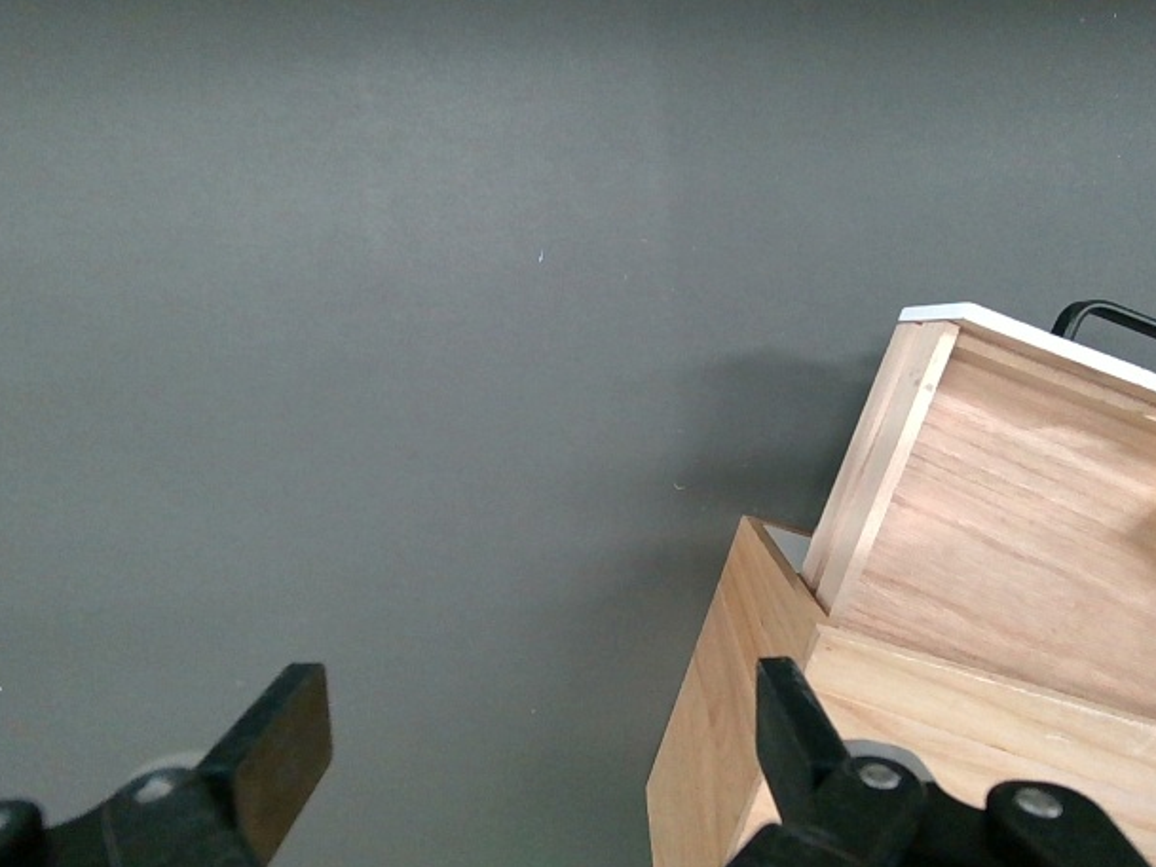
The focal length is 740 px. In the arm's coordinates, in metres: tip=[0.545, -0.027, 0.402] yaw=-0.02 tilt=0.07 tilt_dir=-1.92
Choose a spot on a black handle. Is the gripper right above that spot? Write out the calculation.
Black handle: at (1107, 310)
Going straight down, the gripper lands at: (591, 428)
Offset right in the image ≈ 0.292 m
Offset up in the image ≈ 0.085 m
Image right, in the arm's axes = (cos(yaw), sin(yaw)) = (cos(-0.02), sin(-0.02)) = (1.000, -0.020)
Image up, in the arm's axes = (-sin(yaw), cos(yaw)) = (0.020, 1.000)
Move = offset right · image right + offset up · image up = 0.292 · (1.000, -0.020) + 0.085 · (0.020, 1.000) = (0.294, 0.079) m
New position = tip + move = (0.545, -0.027) + (0.294, 0.079) = (0.839, 0.052) m
Distance to move = √(0.294² + 0.079²) = 0.304 m
Lined up (within 0.02 m)? 0.304 ≥ 0.02, so no
